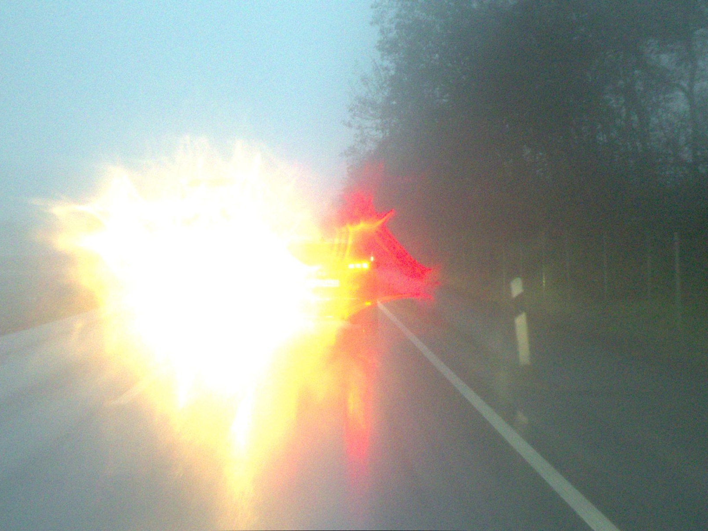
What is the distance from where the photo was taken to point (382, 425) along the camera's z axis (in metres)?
22.7

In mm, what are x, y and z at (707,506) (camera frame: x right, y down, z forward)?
(2145, 1455, 9233)

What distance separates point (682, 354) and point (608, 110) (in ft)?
49.2

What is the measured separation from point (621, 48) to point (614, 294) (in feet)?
23.7

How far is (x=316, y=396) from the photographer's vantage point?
22.9 metres

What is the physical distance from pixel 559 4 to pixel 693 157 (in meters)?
9.26

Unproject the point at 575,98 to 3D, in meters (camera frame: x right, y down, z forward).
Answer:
(4.91, -3.66, 33.60)

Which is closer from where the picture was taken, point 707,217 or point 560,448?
point 560,448

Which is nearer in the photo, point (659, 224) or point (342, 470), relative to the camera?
point (342, 470)

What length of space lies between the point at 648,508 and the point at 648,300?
26312 millimetres

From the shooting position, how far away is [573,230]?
43.5 m

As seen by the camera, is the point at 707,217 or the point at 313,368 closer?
the point at 313,368

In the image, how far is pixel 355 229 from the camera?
74.4 feet

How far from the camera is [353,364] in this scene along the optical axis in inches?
898

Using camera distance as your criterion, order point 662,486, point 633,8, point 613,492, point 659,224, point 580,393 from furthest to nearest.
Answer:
point 659,224, point 633,8, point 580,393, point 662,486, point 613,492

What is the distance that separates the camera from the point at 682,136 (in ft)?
100

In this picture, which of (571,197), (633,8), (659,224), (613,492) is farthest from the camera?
(571,197)

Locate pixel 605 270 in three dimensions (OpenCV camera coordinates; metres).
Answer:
(6.89, 0.13, 41.65)

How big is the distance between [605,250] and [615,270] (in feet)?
7.31

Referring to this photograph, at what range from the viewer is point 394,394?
2266 cm

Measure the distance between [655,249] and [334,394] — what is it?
46.0ft

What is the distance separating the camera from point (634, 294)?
36587mm

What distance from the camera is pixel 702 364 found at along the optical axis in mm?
20406
